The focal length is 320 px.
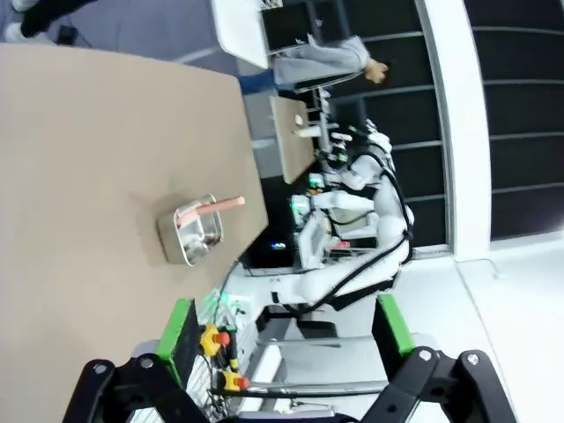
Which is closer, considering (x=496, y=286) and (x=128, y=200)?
(x=128, y=200)

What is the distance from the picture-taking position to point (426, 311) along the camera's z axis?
3549 millimetres

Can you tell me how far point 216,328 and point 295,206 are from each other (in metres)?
1.315

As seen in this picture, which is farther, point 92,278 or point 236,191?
point 236,191

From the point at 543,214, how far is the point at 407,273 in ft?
8.721

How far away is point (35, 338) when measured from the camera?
1.054ft

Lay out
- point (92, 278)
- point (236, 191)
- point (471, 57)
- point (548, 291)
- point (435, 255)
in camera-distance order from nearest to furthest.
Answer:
point (92, 278)
point (236, 191)
point (548, 291)
point (471, 57)
point (435, 255)

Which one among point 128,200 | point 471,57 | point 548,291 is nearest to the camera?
point 128,200

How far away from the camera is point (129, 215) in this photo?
0.552 metres

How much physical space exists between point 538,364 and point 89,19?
14.917 feet

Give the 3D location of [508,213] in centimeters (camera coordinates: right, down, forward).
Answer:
(368.3, -4.8, 424.0)

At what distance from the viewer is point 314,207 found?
2229 mm

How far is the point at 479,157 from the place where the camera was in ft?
12.994

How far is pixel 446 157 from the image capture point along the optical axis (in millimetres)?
4261

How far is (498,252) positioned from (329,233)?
10.732 ft

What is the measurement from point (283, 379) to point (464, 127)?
13.409 ft

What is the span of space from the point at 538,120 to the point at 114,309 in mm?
5466

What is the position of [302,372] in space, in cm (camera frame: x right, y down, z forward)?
(23.1, 162.7, 307.1)

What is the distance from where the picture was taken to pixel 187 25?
7.954ft

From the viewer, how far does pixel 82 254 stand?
436 millimetres

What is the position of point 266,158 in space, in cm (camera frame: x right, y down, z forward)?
(-9.3, -38.7, 208.7)

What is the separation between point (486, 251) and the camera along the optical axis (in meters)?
4.411

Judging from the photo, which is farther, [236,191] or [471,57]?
[471,57]
